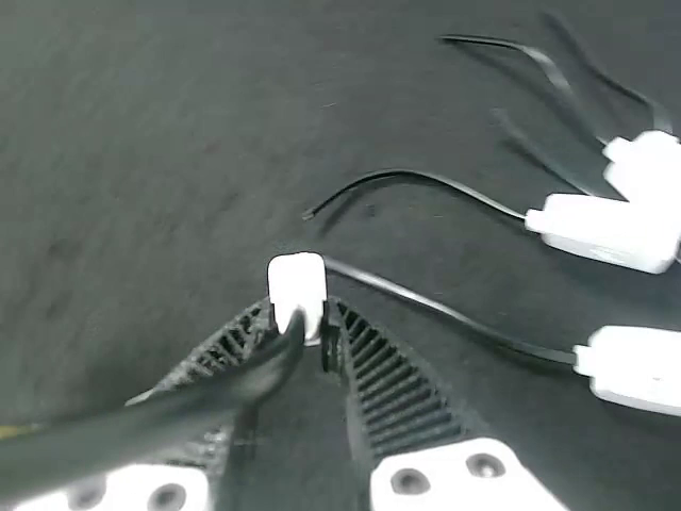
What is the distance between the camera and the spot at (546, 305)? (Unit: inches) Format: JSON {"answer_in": 8.8}
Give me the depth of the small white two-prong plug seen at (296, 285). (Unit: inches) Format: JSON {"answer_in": 5.3}
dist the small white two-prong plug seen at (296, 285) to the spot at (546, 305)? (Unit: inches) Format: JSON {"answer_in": 5.6}
